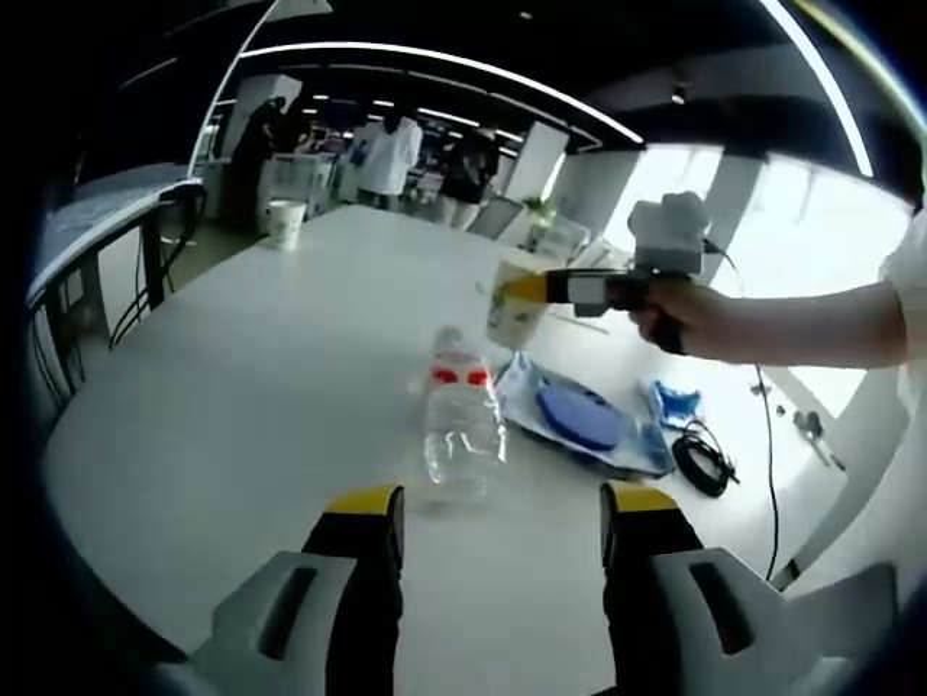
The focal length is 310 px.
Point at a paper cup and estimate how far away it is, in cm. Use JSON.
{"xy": [513, 319], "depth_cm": 29.9}
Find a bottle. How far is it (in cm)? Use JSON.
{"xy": [465, 428], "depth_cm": 19.7}
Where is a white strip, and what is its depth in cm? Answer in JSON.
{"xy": [574, 102], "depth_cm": 288.8}
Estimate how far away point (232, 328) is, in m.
0.23
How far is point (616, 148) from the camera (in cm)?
406.5
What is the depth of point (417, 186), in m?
3.07
